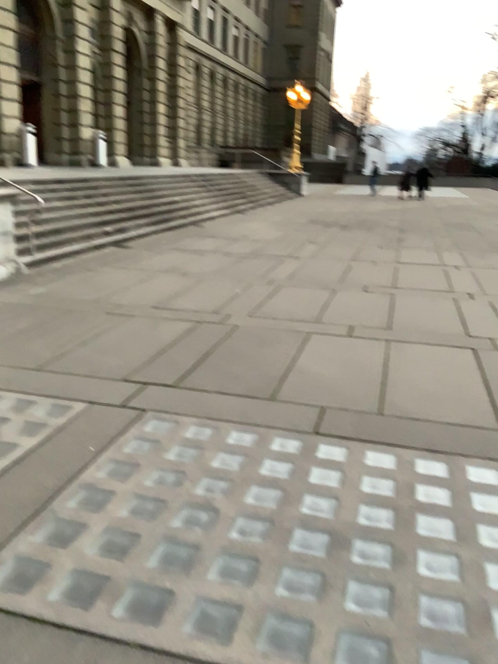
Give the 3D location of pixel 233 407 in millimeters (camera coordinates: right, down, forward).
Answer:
(-97, 552, 3707)

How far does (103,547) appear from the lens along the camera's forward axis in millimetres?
2342

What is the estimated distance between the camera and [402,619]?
2.01 meters

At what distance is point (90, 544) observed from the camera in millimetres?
2352

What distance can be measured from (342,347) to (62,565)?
3.16 meters

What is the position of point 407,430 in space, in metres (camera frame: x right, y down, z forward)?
(0.97, 0.65, 3.38)

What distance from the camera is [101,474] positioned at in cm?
286

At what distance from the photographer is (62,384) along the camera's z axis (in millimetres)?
4000

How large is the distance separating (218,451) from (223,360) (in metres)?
1.46

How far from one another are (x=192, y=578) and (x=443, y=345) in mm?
3459

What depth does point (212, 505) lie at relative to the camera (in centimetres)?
264

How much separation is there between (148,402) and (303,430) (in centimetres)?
110

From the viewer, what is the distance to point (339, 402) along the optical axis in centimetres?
382

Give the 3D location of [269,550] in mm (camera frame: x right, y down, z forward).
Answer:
(92, 953, 2344)

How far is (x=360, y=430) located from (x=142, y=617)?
5.95ft

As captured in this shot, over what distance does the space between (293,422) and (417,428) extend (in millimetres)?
769

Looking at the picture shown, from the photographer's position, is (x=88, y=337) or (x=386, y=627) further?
(x=88, y=337)

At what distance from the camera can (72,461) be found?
2.96m

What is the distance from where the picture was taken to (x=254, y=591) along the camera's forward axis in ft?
6.97
